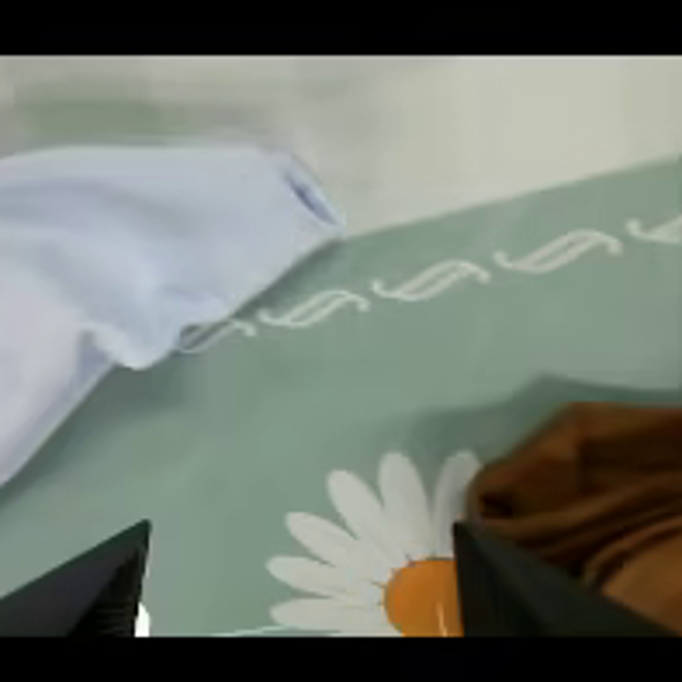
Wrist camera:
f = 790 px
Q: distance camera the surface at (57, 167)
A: 25.7 cm
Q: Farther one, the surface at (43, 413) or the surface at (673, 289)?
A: The surface at (43, 413)
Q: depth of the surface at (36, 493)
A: 30.1 cm
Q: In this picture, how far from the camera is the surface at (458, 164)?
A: 24.3 cm
